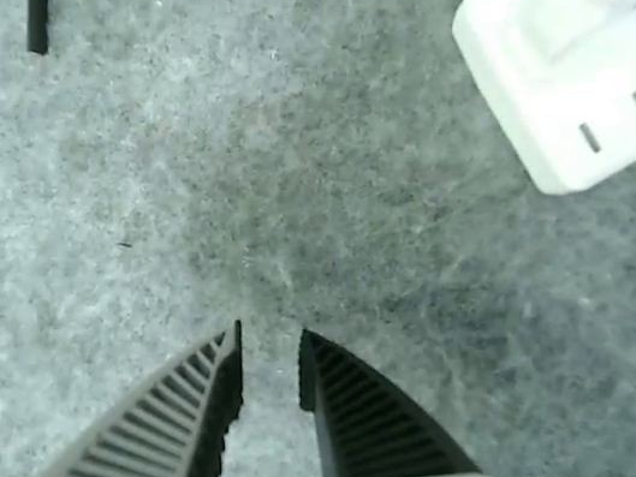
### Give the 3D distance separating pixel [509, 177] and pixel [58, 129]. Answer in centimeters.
10.9

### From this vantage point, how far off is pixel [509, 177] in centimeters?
12.4

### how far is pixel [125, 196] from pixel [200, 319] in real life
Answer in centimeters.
3.6

